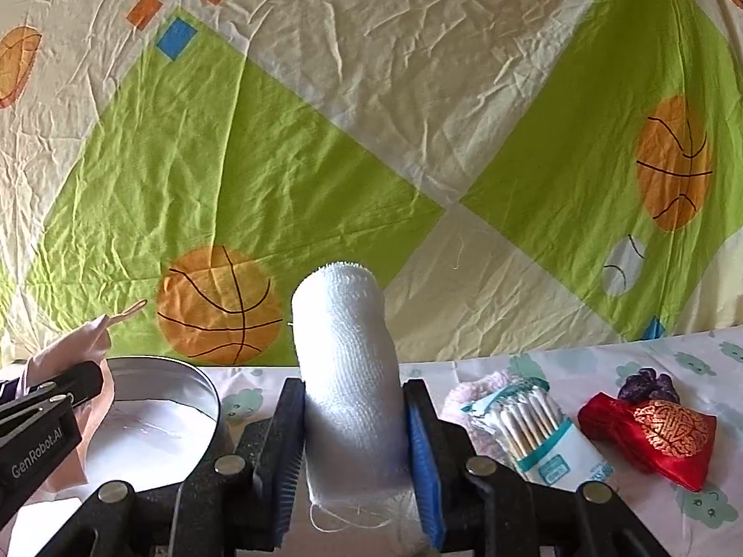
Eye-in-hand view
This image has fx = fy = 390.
For the white gauze roll at (x=355, y=421), the width is 2.7 centimetres.
